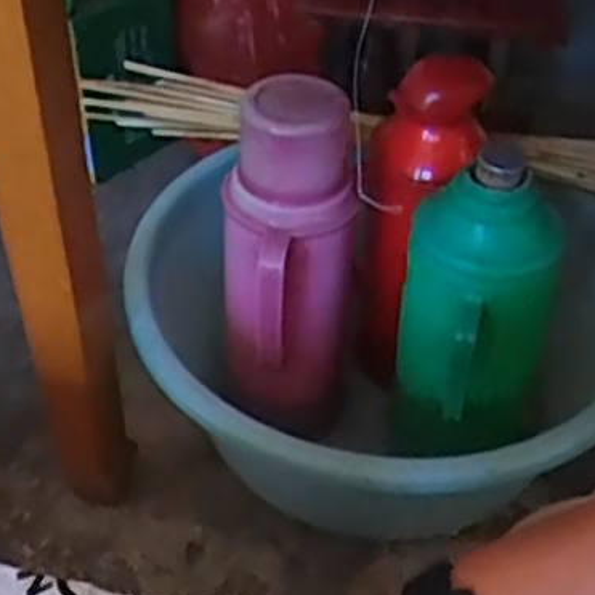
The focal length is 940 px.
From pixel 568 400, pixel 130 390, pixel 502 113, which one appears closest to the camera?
pixel 568 400

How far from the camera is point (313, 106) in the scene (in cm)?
76.6

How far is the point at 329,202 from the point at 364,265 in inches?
5.61

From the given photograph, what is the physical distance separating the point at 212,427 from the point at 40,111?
27.9 cm

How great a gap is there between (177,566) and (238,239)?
0.304 meters

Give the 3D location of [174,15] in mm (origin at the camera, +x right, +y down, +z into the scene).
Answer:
(-165, -376, 1233)

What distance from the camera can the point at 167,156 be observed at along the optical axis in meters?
1.215

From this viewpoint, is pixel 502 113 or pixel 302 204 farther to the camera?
pixel 502 113

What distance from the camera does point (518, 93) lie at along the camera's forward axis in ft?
4.023

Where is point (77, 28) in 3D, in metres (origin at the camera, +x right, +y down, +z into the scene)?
(-0.266, -0.326, 1.120)

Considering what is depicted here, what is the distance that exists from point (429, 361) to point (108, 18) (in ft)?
2.043

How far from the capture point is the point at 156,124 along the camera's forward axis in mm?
978

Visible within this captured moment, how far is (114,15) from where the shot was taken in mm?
1133

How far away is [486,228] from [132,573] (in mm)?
441

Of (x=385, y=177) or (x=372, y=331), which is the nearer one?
(x=385, y=177)

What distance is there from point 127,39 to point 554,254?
65.8cm

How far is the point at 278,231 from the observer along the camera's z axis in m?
0.764

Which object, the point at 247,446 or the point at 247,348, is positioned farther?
the point at 247,348

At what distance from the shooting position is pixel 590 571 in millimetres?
335

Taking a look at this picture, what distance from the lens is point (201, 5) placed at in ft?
3.906

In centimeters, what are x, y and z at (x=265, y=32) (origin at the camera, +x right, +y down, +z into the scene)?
(-4.1, -34.0, 119.1)

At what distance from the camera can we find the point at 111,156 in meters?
1.213

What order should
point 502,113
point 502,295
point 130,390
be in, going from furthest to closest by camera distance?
point 502,113
point 130,390
point 502,295
